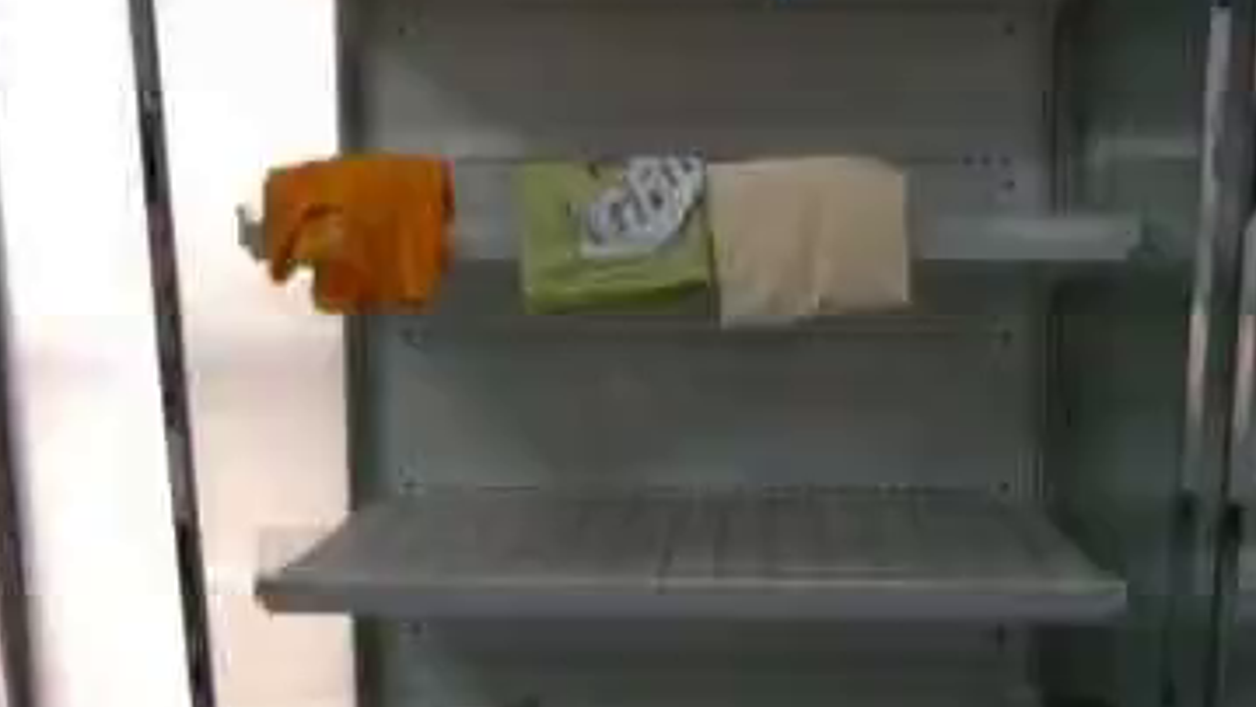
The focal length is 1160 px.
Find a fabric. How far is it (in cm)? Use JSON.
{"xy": [809, 215], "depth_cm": 112.7}
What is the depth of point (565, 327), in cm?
152.0
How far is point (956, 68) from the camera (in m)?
1.473
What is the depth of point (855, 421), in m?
1.532
